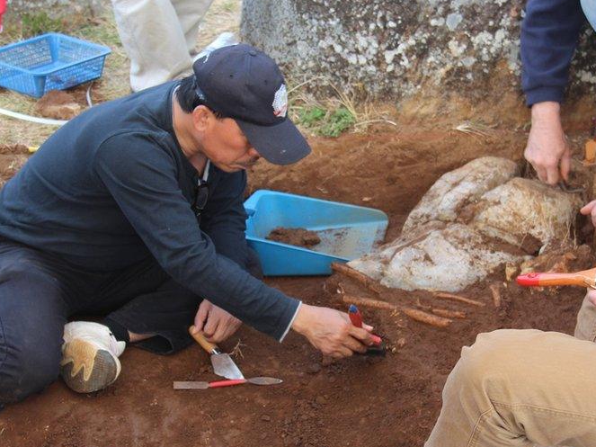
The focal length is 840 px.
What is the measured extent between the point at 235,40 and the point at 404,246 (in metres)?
2.10

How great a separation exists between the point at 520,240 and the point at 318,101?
1.38 metres

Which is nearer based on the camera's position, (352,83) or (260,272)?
(260,272)

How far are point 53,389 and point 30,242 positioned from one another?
516 millimetres

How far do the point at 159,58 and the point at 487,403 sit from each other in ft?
10.4

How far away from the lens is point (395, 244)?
3521 millimetres

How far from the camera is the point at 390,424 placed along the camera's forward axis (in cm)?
273

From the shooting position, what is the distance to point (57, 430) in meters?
2.80

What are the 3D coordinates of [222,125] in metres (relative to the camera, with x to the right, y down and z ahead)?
(-0.23, -0.30, 2.59)

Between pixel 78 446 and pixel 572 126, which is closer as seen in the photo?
pixel 78 446

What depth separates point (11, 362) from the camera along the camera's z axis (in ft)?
8.95

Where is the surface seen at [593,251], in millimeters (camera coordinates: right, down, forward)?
(1179, 111, 3304)

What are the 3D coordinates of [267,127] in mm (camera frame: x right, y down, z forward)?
(-93, -295, 2593)

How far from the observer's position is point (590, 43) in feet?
12.4

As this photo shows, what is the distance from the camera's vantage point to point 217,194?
3.23 m

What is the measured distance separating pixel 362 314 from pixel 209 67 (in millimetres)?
1142

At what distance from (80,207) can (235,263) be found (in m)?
0.58

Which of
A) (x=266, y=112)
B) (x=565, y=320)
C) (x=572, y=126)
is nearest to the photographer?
(x=266, y=112)

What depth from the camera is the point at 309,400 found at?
9.61ft

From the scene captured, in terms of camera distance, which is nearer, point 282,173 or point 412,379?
point 412,379

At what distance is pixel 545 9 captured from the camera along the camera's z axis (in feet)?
11.5

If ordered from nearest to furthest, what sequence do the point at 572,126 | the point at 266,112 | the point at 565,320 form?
the point at 266,112 → the point at 565,320 → the point at 572,126

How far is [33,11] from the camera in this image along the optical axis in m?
5.39
